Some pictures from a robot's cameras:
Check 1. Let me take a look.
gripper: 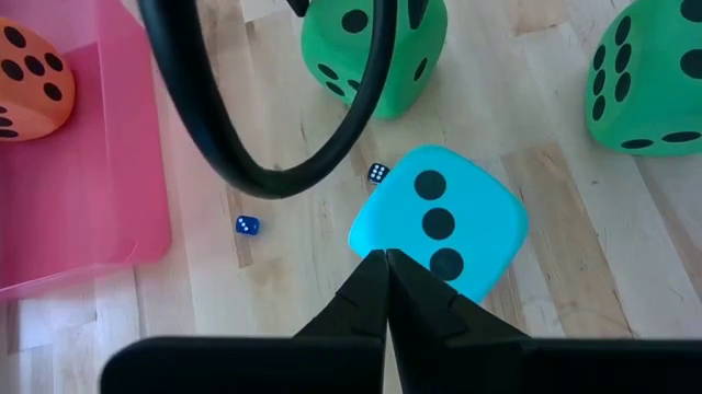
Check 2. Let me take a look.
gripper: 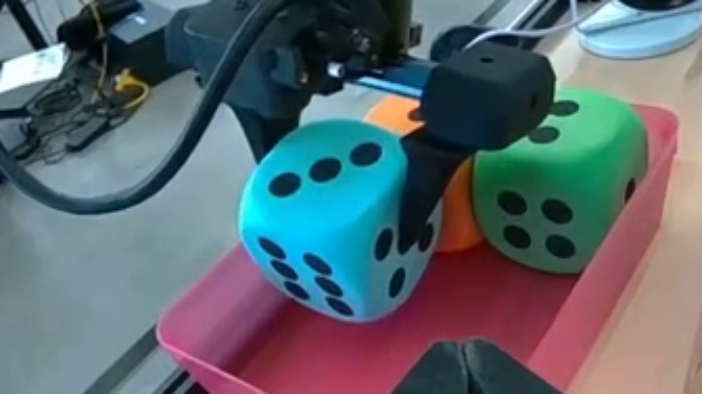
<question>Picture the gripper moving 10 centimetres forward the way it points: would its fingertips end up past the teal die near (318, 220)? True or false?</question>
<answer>False</answer>
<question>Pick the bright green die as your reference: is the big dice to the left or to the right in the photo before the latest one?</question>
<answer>left</answer>
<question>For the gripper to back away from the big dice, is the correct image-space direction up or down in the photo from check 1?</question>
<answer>down</answer>
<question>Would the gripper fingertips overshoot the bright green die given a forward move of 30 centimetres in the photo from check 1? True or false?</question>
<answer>True</answer>
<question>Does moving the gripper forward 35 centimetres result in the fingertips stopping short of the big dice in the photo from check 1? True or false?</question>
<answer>False</answer>
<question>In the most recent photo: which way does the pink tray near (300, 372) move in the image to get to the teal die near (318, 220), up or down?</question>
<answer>up</answer>
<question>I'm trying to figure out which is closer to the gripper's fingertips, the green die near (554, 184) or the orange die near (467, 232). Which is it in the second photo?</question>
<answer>green die</answer>
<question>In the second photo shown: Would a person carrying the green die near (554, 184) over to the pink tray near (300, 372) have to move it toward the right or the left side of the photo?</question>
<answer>left</answer>
